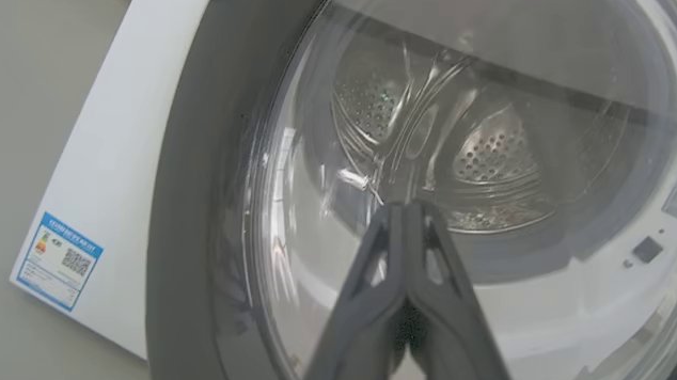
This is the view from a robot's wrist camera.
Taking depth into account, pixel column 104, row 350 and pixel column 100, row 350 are 0.003 m apart.
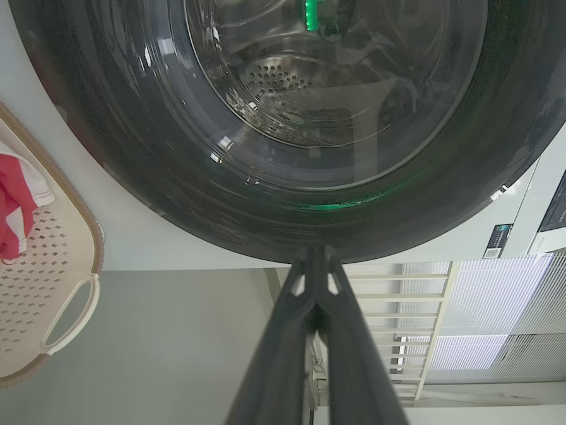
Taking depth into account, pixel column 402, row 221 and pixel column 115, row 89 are 0.319 m apart.
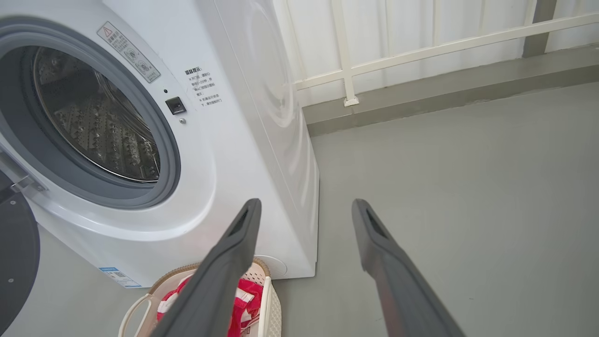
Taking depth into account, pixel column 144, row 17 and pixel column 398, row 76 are 1.159 m apart.
